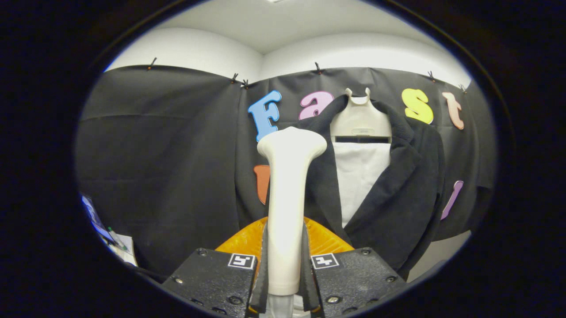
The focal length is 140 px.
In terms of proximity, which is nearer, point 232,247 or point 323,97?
point 232,247

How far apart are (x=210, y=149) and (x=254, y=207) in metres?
0.497

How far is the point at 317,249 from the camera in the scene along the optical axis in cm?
8.1

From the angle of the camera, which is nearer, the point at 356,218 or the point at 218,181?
the point at 356,218

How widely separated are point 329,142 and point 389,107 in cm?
17.6

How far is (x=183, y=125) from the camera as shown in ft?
2.026

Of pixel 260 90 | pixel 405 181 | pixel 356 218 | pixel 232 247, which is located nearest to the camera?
pixel 232 247

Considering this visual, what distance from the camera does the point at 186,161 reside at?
0.649 metres

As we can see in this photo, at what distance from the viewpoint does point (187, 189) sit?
644 mm

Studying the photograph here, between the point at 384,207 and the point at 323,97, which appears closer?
the point at 384,207

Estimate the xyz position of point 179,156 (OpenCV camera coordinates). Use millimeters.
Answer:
(-587, -27, 611)

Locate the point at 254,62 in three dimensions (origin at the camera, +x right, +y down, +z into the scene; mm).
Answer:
(-409, -1407, 1302)

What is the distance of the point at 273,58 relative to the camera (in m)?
1.323

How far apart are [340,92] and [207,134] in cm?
83.8

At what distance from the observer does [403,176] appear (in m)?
0.187

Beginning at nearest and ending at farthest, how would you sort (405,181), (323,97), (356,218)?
(405,181) < (356,218) < (323,97)

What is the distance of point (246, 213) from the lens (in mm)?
887

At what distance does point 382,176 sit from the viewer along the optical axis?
0.688 ft

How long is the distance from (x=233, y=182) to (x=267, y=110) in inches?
23.31

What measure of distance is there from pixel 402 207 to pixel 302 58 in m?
1.638

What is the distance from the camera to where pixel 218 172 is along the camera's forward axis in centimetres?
81.8

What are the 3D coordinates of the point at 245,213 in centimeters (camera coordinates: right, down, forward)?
(-28.6, 41.4, 89.4)

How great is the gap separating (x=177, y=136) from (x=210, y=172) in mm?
323
